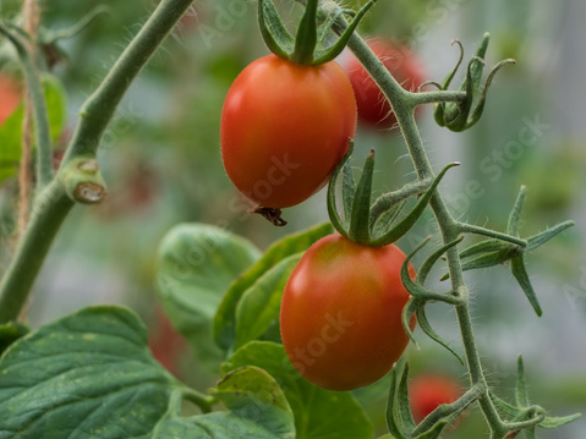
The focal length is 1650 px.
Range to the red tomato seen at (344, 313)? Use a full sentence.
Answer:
From the viewpoint of this photo, the red tomato seen at (344, 313) is 44.4 centimeters away.
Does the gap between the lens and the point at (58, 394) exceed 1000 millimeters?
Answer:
Nope.
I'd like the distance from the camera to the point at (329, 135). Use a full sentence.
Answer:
The point at (329, 135) sits 44.4 centimeters from the camera.
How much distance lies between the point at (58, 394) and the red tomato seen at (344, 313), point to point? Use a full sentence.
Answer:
Taking depth into account, the point at (58, 394) and the red tomato seen at (344, 313) are 9.2 centimeters apart.
